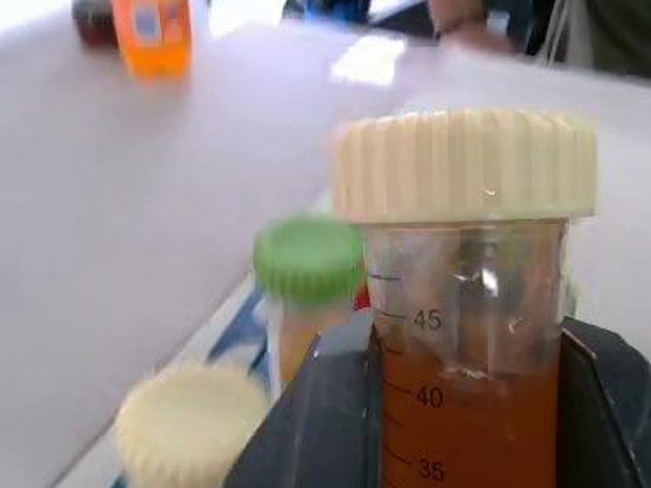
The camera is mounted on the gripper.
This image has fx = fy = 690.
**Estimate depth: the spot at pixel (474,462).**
3.1 inches

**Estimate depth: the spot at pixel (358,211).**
3.2 inches

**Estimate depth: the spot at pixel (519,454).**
3.1 inches

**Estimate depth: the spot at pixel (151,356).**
13.4 inches

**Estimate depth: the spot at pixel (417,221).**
2.9 inches

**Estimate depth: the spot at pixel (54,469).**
11.3 inches

